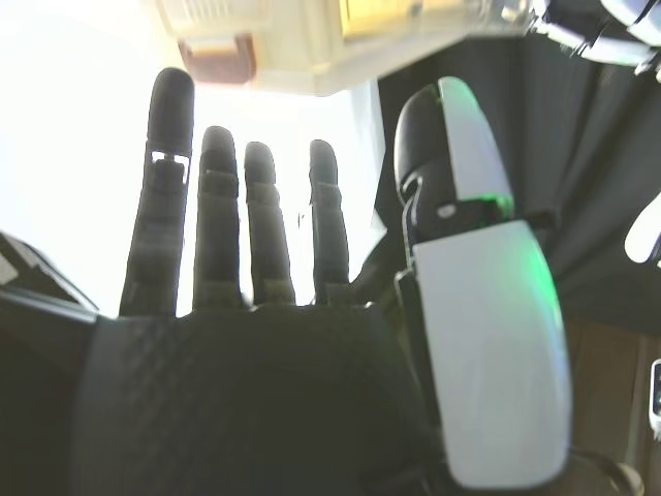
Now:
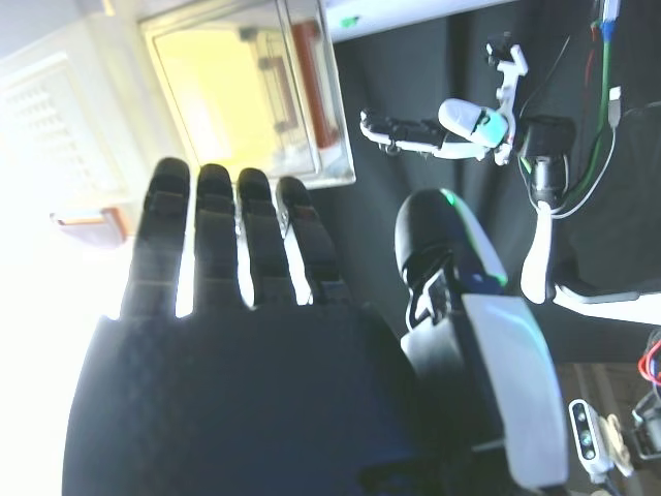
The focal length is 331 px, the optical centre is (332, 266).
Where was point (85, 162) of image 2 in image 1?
out of view
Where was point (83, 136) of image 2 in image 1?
out of view
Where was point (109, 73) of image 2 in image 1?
out of view
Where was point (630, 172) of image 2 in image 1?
out of view
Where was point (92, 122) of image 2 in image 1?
out of view
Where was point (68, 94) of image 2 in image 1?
out of view
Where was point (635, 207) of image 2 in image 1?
out of view
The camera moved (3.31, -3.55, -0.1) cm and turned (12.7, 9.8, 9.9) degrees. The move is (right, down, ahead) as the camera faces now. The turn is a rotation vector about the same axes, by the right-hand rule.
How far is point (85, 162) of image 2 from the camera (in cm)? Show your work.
In image 1: out of view, so can't triangulate
Estimated depth ≈ 19.2 cm
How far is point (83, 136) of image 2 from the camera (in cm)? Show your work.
In image 1: out of view, so can't triangulate
Estimated depth ≈ 18.3 cm
